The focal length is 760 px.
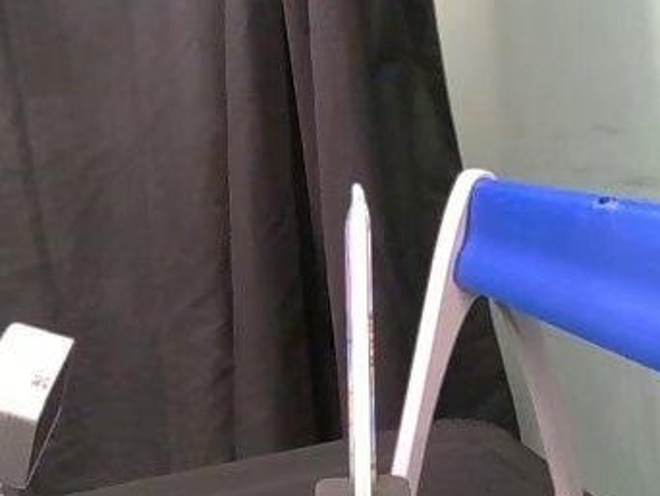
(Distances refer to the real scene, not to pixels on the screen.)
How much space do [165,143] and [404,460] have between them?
730mm

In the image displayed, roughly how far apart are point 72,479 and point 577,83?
38.02 inches

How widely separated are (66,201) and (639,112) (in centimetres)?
81.3

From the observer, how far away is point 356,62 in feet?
2.825

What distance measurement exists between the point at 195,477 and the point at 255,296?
1.064 feet

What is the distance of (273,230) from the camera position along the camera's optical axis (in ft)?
3.224

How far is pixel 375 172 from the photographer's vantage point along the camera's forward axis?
877 mm

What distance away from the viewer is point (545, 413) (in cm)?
54.8

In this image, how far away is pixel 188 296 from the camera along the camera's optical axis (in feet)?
3.636

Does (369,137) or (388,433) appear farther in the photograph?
(369,137)

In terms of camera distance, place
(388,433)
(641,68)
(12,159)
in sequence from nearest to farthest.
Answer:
(388,433), (641,68), (12,159)

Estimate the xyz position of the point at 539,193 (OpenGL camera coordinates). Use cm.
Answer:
(11.5, 3.0, -42.1)

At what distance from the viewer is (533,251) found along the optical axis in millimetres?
416

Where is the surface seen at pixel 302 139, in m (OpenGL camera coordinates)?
(-0.035, 0.136, -0.950)

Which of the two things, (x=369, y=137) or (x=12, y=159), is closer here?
(x=369, y=137)

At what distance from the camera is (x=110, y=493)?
68.6 centimetres

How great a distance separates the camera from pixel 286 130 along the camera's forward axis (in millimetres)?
980

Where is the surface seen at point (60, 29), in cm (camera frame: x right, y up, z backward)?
(-40.1, 32.5, -111.3)

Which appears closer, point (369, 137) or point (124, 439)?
point (369, 137)

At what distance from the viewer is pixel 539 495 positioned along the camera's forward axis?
0.619 meters

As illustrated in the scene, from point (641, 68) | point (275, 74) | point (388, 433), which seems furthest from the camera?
point (275, 74)

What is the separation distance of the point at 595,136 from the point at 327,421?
51.3 centimetres

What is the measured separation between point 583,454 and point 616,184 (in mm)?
404
